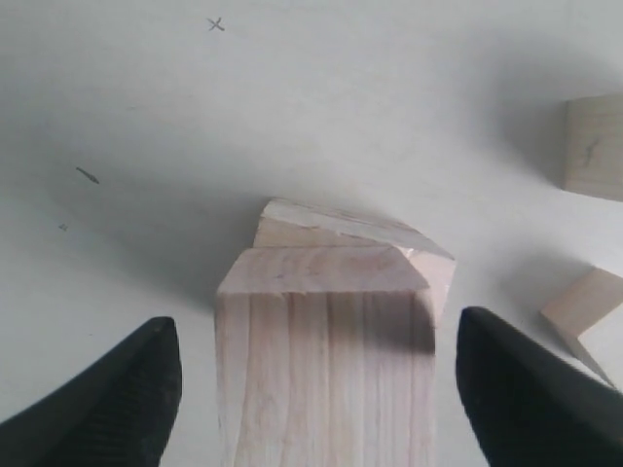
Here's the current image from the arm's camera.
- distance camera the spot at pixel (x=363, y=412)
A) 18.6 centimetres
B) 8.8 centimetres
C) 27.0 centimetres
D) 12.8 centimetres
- D
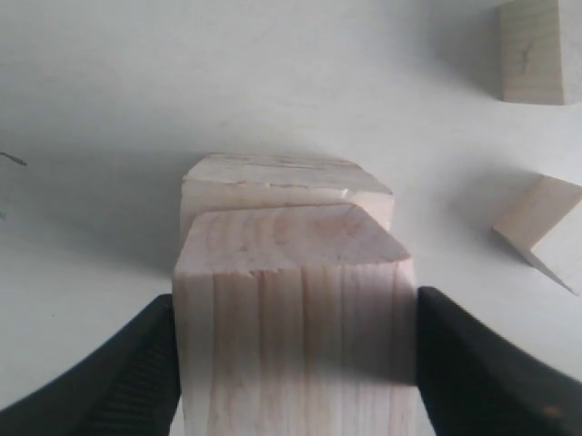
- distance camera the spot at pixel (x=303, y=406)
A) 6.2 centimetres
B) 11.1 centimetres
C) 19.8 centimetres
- B
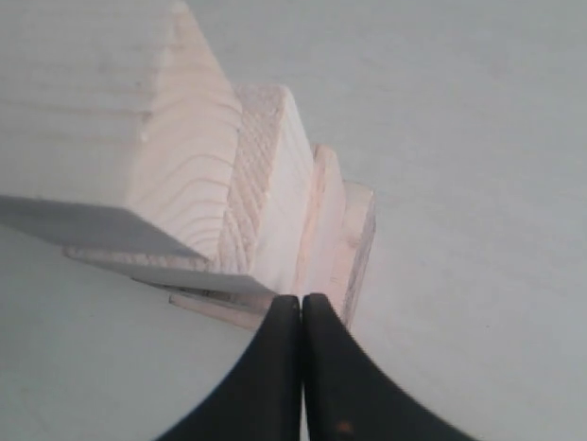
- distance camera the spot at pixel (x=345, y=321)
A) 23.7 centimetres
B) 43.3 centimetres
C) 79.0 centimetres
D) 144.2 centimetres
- A
